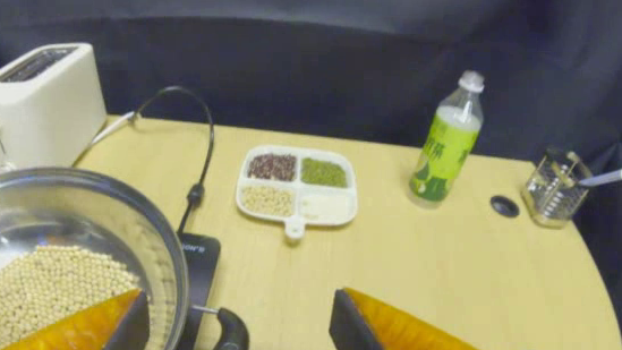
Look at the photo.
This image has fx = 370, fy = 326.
Prompt: How much distance separates the camera from the point at [129, 110] (mm)?
Response: About 675mm

Prompt: Where along the depth axis is the point at [453, 292], counting from the camera (mm)?
Response: About 401mm

Prompt: Which is the more faraway one, the point at [192, 247] or the point at [443, 0]?
Response: The point at [443, 0]

Prompt: Give an estimate of the distance between the point at [192, 247] and the point at [443, 0]. Measure in mm.
Response: About 634mm

Prompt: Estimate depth: the point at [118, 60]. Measure in mm.
Response: About 606mm

Prompt: Work out how far the point at [299, 178] is from the camera's viewpoint. Measure in mm.
Response: About 506mm

Prompt: How far from the camera would you say the point at [150, 156] is (mm)?
Response: About 508mm

